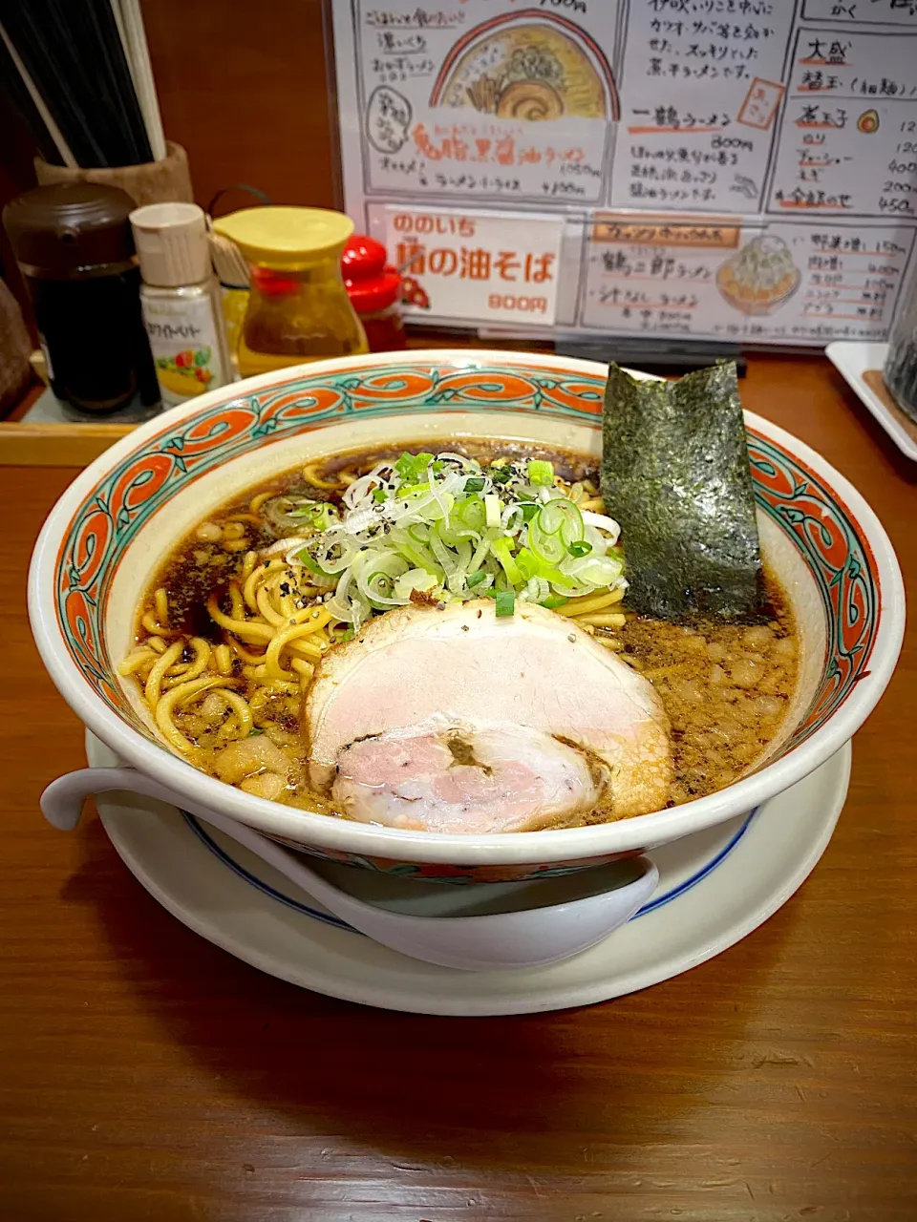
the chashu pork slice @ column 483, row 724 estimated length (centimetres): 9.7
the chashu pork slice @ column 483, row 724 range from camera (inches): 11.8
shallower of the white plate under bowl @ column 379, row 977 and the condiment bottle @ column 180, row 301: white plate under bowl
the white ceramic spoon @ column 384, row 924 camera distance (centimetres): 25.2
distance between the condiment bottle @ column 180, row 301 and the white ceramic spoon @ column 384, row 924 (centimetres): 27.1
